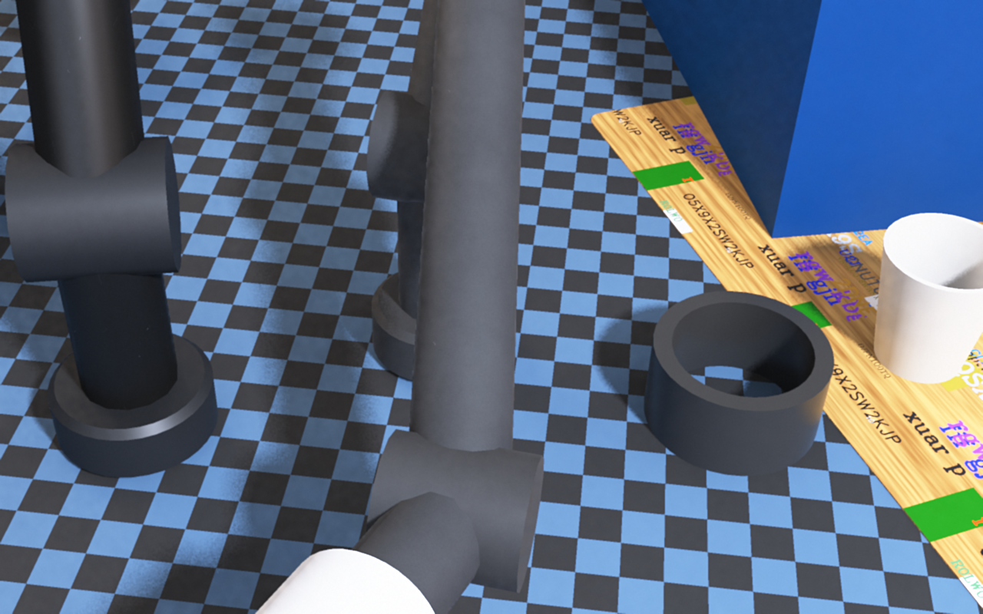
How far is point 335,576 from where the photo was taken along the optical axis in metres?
0.460

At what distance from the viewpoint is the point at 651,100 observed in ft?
3.262

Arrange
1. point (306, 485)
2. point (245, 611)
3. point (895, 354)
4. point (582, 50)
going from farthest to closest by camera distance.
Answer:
point (582, 50)
point (895, 354)
point (306, 485)
point (245, 611)

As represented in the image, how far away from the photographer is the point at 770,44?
84.0 cm

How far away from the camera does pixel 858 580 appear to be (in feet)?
2.149

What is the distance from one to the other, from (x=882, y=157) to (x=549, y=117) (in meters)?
0.247

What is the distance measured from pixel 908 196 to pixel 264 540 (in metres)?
0.470

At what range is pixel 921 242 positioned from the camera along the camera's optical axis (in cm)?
76.9

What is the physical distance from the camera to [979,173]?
0.861 metres

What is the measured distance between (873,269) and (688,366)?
16.3 cm

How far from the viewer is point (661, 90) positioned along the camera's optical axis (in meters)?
1.007

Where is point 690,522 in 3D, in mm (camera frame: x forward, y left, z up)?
(680, -101, -110)

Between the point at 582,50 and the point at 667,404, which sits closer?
the point at 667,404

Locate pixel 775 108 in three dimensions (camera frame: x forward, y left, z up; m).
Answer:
(0.841, -0.178, 0.125)

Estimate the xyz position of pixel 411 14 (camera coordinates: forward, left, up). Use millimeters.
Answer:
(1084, 65, 237)

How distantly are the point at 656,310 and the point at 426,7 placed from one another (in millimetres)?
239

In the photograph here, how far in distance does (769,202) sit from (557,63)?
244 millimetres

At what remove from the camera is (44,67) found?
586 millimetres

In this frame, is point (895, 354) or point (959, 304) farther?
point (895, 354)

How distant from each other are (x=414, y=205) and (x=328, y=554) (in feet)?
0.851

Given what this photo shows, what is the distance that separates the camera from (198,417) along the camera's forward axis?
690mm

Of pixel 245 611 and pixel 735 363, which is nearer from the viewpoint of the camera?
pixel 245 611

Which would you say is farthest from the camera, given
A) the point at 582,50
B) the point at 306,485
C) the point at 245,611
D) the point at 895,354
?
the point at 582,50
